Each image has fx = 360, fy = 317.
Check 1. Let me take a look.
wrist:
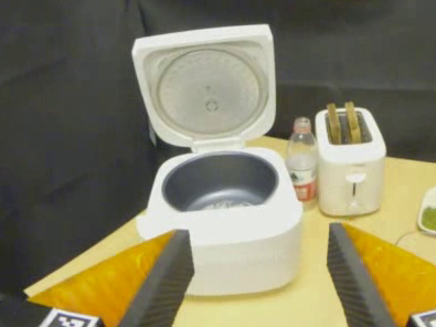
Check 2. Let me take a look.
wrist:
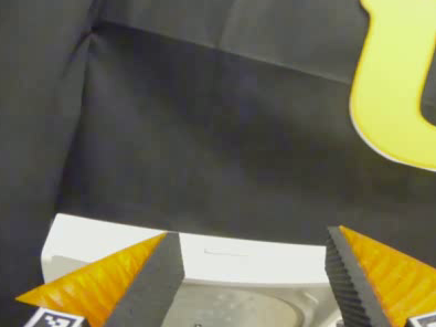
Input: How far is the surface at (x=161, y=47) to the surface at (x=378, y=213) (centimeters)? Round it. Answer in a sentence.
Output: The distance separating the surface at (x=161, y=47) and the surface at (x=378, y=213) is roughly 56 cm.
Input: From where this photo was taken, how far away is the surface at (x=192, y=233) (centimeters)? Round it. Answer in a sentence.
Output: The surface at (x=192, y=233) sits 75 cm from the camera.
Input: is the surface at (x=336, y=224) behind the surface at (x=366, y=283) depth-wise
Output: Yes.
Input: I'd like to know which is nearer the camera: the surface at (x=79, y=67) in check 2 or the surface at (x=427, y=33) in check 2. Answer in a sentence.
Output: Of the surface at (x=79, y=67) in check 2 and the surface at (x=427, y=33) in check 2, the camera is closer to the surface at (x=427, y=33) in check 2.
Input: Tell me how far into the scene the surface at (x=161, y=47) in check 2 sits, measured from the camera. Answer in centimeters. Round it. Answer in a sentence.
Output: In camera coordinates, the surface at (x=161, y=47) in check 2 has a depth of 68 cm.
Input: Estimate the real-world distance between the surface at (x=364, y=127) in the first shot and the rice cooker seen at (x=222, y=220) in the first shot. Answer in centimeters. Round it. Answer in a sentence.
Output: The rice cooker seen at (x=222, y=220) in the first shot lies at a distance from the surface at (x=364, y=127) in the first shot of about 42 cm.
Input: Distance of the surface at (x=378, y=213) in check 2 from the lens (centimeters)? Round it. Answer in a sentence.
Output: The distance from the camera to the surface at (x=378, y=213) in check 2 is 60 cm.
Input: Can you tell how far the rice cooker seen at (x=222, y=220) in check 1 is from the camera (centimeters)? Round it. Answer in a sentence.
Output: The rice cooker seen at (x=222, y=220) in check 1 has a depth from the camera of 53 cm.
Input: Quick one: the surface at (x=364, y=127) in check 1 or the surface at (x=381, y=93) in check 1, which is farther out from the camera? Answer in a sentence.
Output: For the surface at (x=381, y=93) in check 1 versus the surface at (x=364, y=127) in check 1, the deeper object is the surface at (x=381, y=93) in check 1.
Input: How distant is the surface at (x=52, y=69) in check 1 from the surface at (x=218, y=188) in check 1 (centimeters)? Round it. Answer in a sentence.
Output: The distance from the surface at (x=218, y=188) in check 1 to the surface at (x=52, y=69) in check 1 is 61 cm.
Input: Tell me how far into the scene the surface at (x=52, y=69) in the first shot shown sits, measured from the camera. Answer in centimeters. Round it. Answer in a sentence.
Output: Looking through the camera, the surface at (x=52, y=69) in the first shot shown is about 91 cm away.
